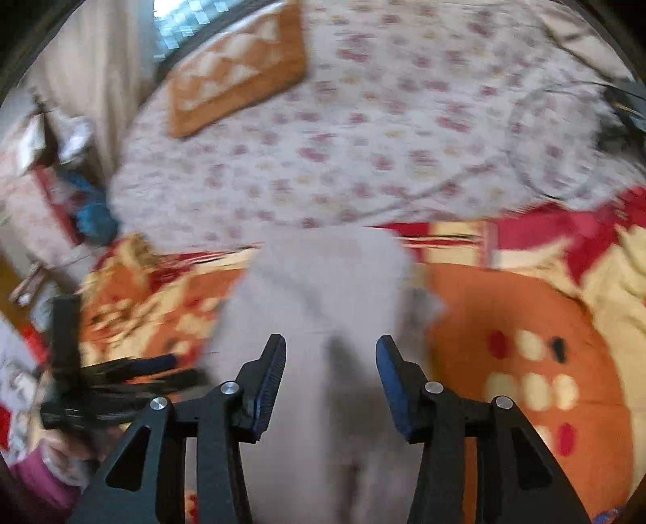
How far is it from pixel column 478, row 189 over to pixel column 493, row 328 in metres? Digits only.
0.239

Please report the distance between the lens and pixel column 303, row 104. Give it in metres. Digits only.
0.392

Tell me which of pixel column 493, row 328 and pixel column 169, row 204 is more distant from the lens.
pixel column 169, row 204

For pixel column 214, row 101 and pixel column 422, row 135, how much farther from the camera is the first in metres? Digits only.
0.065

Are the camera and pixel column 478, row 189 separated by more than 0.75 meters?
No.

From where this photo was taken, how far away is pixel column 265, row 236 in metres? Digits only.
0.491

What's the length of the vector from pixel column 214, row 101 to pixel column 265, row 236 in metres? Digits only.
0.340

